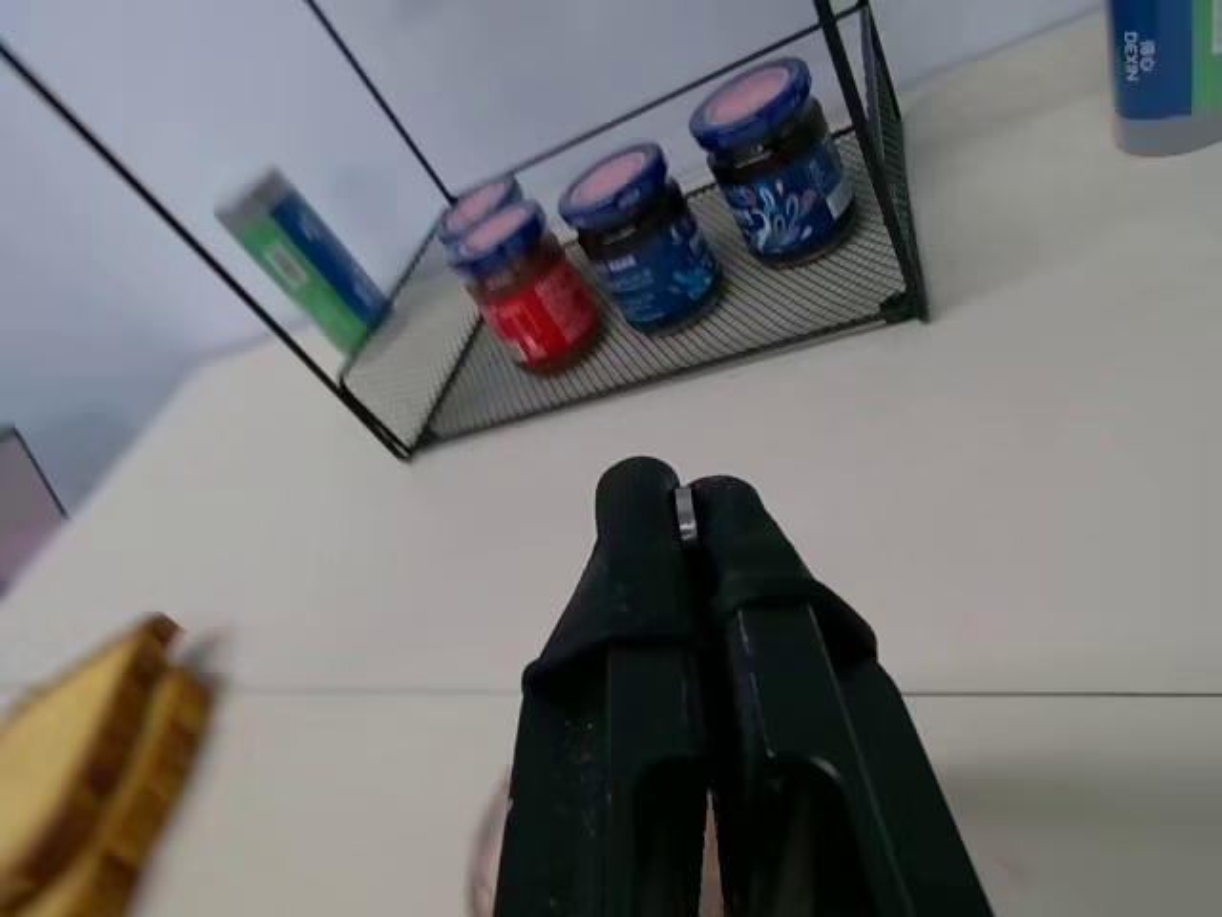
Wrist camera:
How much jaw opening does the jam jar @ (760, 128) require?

The jam jar @ (760, 128): about 54 millimetres.

